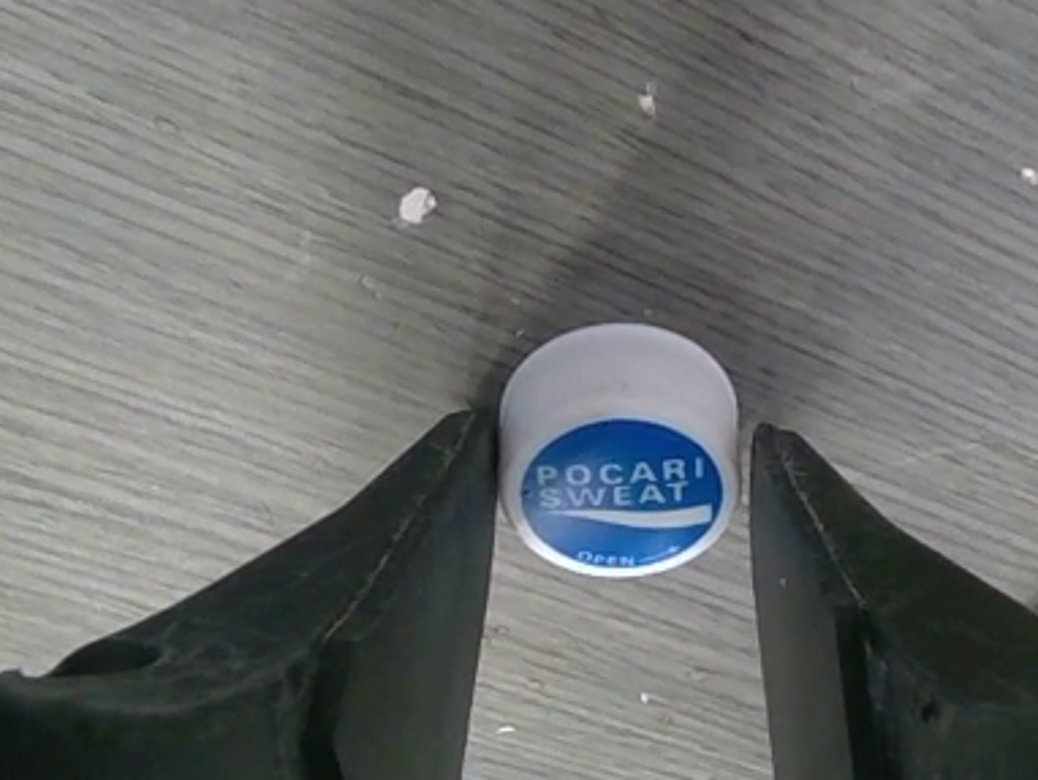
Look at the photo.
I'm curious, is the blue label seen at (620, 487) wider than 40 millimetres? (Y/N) N
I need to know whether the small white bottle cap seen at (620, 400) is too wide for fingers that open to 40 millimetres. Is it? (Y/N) N
